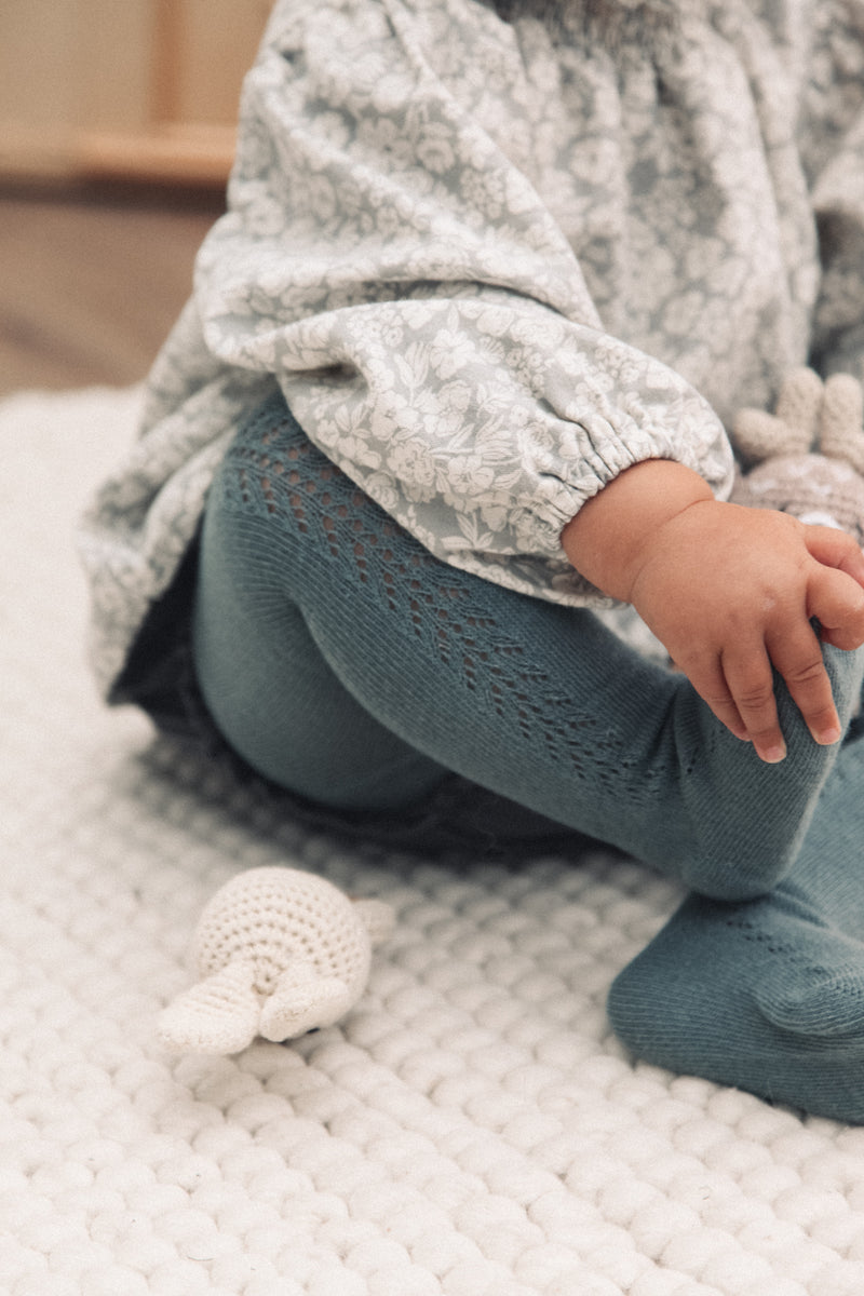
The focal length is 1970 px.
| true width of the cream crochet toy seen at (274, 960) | 0.055 metres |
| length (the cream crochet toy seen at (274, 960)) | 0.085 metres |
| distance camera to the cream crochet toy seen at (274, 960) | 0.639 metres |
